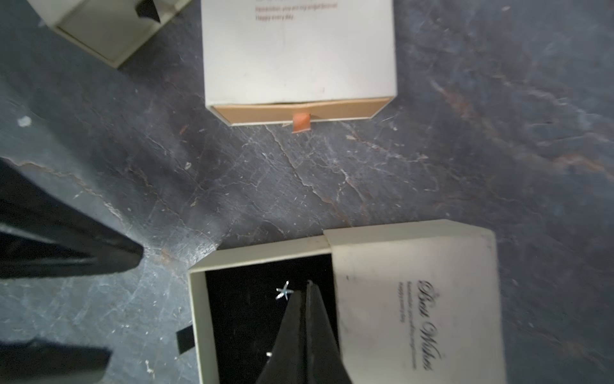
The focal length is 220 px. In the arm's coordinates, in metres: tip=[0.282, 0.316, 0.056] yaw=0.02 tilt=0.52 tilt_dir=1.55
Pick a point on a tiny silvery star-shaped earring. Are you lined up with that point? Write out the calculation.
Tiny silvery star-shaped earring: at (282, 291)
Going straight down, the gripper lands at: (302, 288)
Gap right in the image ≈ -0.011 m
Gap up in the image ≈ -0.003 m
Image right, in the arm's axes = (cos(yaw), sin(yaw)) = (cos(0.02), sin(0.02)) = (1.000, 0.020)
Image up, in the arm's axes = (-sin(yaw), cos(yaw)) = (-0.020, 1.000)
Move = gap right · image right + gap up · image up = -0.011 · (1.000, 0.020) + (-0.003) · (-0.020, 1.000) = (-0.011, -0.003) m
Goal = tip + move = (0.282, 0.316) + (-0.011, -0.003) = (0.271, 0.313) m
Distance to move = √((-0.011)² + (-0.003)²) = 0.011 m
Lined up (within 0.02 m)? 0.011 < 0.02, so yes
